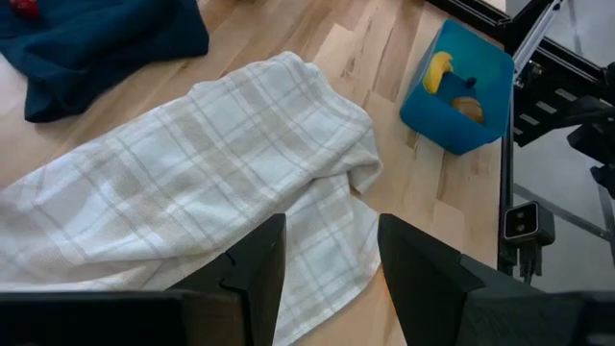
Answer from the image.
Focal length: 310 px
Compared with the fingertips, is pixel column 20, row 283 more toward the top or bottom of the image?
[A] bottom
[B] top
[A]
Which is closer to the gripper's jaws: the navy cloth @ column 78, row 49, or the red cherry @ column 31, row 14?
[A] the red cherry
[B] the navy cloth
[B]
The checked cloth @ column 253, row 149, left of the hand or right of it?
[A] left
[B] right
[A]
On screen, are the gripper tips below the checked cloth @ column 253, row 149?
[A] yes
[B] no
[A]
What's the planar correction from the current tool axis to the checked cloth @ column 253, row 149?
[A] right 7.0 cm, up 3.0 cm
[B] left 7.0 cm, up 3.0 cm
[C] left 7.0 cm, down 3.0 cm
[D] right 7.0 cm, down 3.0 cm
[C]
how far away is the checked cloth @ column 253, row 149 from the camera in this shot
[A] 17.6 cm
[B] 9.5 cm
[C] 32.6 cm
[C]
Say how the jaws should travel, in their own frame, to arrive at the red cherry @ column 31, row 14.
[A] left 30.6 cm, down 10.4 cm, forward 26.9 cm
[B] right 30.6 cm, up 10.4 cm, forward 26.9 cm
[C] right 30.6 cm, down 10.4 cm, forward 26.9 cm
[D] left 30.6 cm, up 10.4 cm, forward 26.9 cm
[D]
